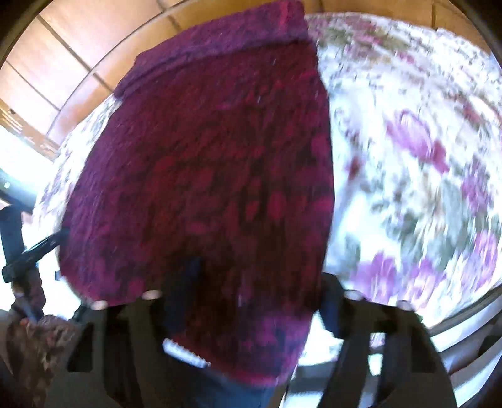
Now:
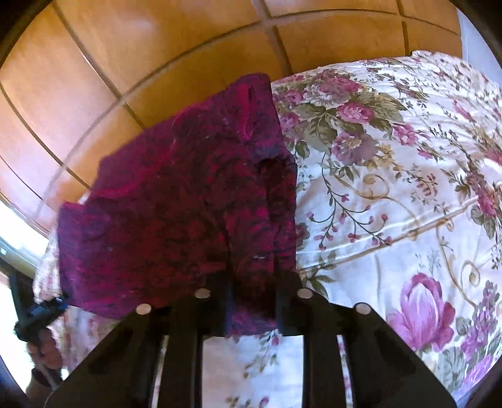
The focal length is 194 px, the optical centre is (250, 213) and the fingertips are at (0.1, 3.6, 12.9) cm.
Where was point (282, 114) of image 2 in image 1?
[310, 28]
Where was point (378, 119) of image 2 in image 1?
[386, 44]
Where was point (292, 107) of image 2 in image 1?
[319, 27]
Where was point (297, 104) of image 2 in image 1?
[323, 27]
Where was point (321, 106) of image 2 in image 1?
[342, 30]
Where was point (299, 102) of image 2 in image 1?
[324, 26]
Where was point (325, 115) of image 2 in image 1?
[343, 34]
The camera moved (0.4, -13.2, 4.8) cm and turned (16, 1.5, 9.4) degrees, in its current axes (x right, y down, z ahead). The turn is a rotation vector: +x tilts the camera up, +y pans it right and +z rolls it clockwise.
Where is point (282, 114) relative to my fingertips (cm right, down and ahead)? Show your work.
Match in image 1: (310, 28)
Lens distortion: too large to triangulate
Depth by eye ≈ 26.7 cm
Right of the camera ≈ 4.8 cm
Down from the camera ≈ -15.1 cm
From the fingertips = (right, down, depth) − fingertips = (4.8, -15.1, 26.7) − (0.1, 3.6, 12.9) = (4.7, -18.7, 13.8) cm
Between the fingers? no
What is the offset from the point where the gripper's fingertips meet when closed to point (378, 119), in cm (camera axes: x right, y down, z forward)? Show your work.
Match in image 1: (386, 44)
Lens distortion: too large to triangulate
Depth by eye ≈ 20.2 cm
Right of the camera ≈ 17.7 cm
Down from the camera ≈ -13.0 cm
From the fingertips = (right, down, depth) − fingertips = (17.7, -13.0, 20.2) − (0.1, 3.6, 12.9) = (17.6, -16.6, 7.3) cm
Between the fingers? no
